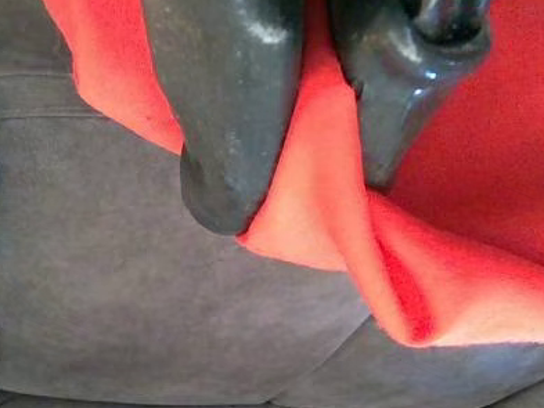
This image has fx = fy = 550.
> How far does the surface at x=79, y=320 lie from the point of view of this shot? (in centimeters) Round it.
approx. 61 centimeters
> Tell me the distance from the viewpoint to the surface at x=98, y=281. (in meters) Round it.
approx. 0.57 meters
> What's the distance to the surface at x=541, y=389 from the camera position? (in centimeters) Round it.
approx. 101 centimeters
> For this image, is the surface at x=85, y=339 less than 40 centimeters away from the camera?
no
